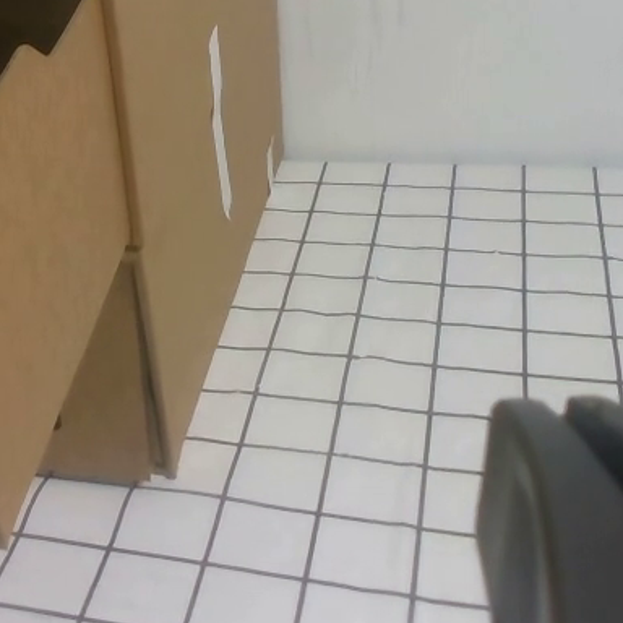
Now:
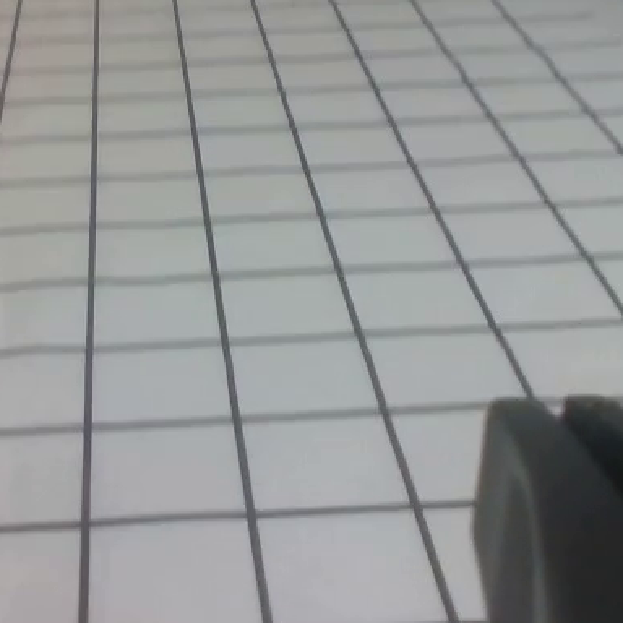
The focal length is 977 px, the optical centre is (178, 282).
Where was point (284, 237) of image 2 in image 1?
out of view
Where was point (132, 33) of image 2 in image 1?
[563, 319]
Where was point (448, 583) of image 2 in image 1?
out of view
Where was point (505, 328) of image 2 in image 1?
out of view
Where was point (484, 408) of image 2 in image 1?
out of view
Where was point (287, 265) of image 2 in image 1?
out of view
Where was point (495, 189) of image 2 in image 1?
out of view
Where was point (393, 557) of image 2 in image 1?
out of view
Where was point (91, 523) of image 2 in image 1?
out of view
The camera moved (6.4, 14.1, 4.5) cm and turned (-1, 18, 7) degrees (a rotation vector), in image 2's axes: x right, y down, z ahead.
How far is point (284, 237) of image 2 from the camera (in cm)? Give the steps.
Match in image 1: out of view, so can't triangulate
Estimated depth ≈ 40.5 cm
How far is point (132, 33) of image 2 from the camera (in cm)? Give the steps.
Match in image 1: (563, 319)
Lens distortion: small
Without the rotation = (563, 319) rotated by (1, -18, -7) degrees = (239, 274)
Parallax in y = 274 − 33 = 241 px
Pixels from centre = 274 − 282 = -8 px
Depth = (focal length × move down − pixels from centre × move ahead) ÷ parallax = (977 × 14.1 − (-8) × 4.5) ÷ 241 = (13775.7 − (-36)) ÷ 241 = 13811.7 ÷ 241 = 57.3 cm
